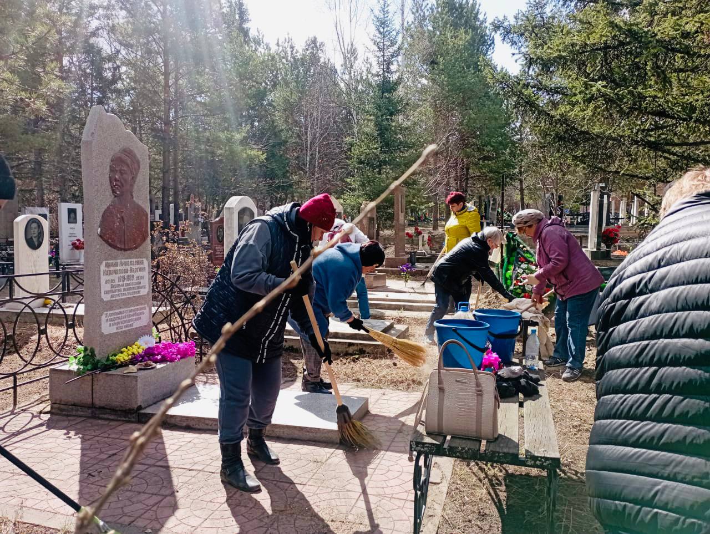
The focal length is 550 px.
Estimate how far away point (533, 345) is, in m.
4.469
